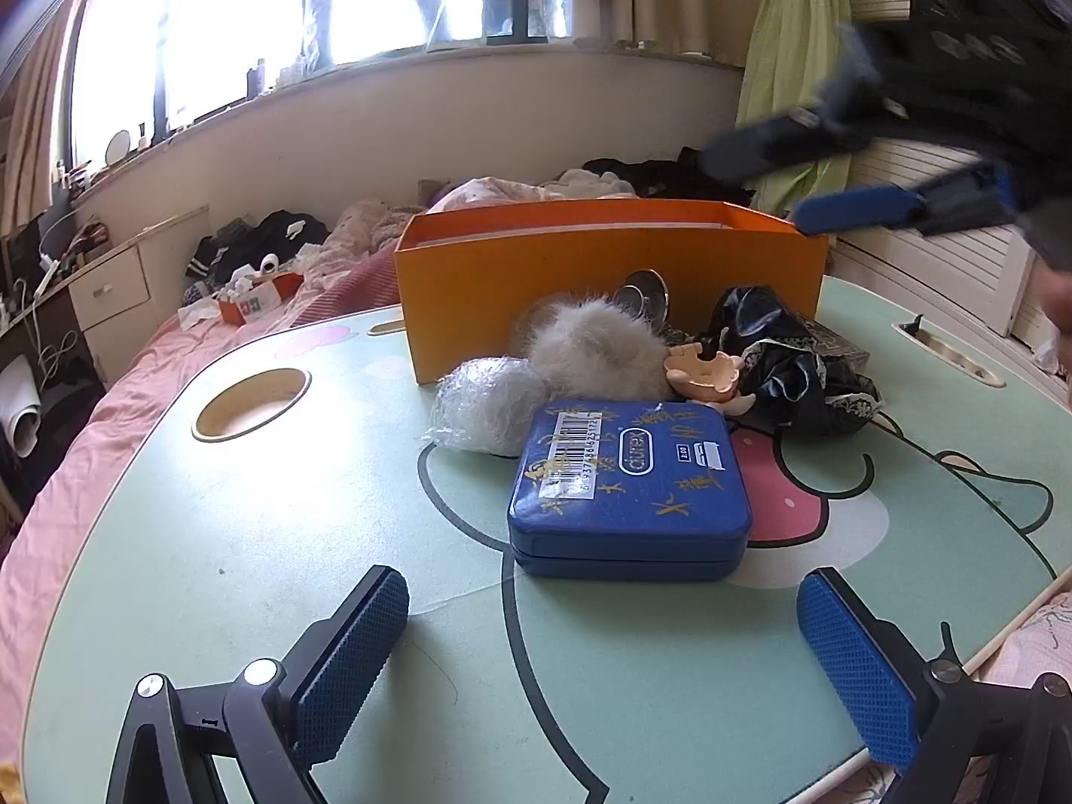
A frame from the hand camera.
Does the orange box seen at (471, 269) have to move farther from or closer to the camera to get to the blue tin seen at (625, 490)?
=> Closer.
Looking at the gripper camera image, is the blue tin seen at (625, 490) wider than 4.6 centimeters?
=> Yes.
is the blue tin seen at (625, 490) down or up from the orange box seen at (471, 269) in the photo? one word answer
=> Down.
